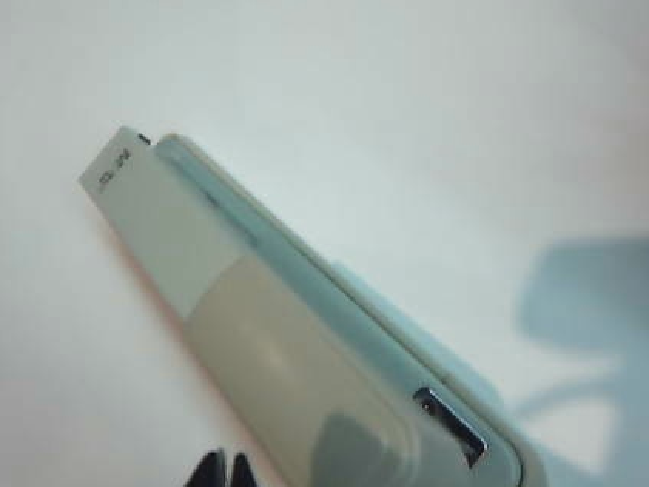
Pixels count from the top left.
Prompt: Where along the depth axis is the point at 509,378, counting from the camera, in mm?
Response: It's 184 mm away.

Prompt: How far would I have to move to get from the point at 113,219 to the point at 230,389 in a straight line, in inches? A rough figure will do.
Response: About 3 in.

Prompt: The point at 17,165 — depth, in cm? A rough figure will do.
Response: About 28 cm from the camera.

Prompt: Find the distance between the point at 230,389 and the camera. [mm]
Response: It's roughly 156 mm from the lens.

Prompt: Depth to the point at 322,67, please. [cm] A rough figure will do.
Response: Somewhere near 23 cm.

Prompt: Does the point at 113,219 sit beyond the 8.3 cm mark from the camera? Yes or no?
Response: Yes

